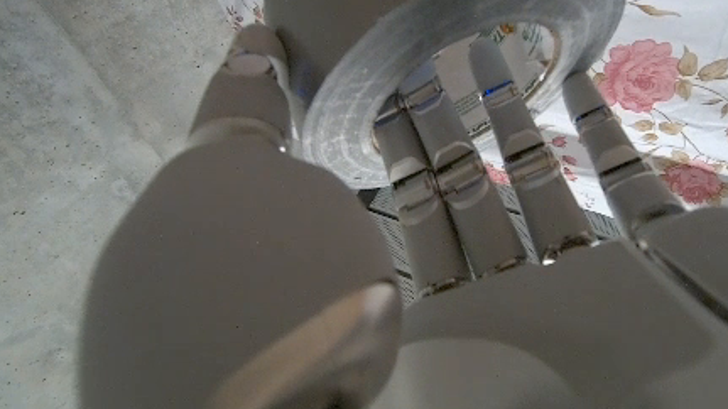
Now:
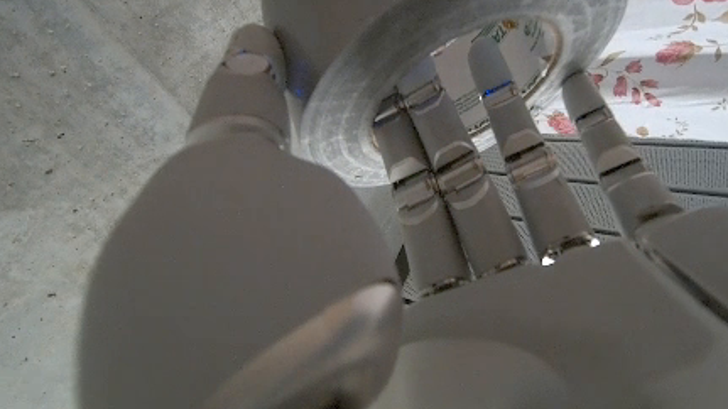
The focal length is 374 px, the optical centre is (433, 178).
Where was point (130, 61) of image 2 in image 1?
[33, 7]
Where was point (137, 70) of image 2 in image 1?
[41, 18]
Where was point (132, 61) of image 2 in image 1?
[35, 8]
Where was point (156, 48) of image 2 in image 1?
out of view
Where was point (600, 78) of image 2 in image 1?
hidden
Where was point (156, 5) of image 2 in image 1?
out of view
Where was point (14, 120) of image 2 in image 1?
out of view
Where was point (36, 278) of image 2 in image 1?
out of view
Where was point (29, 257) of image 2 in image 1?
out of view
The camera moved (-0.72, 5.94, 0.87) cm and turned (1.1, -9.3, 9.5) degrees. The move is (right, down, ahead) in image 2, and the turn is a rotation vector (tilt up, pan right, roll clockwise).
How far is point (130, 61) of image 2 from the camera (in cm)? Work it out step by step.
In image 1: (33, 7)
Lens distortion: small, but non-square pixels can throw off triangulation
Depth ≈ 67.0 cm
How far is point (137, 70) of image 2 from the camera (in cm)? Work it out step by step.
In image 1: (41, 18)
Lens distortion: small, but non-square pixels can throw off triangulation
Depth ≈ 68.0 cm
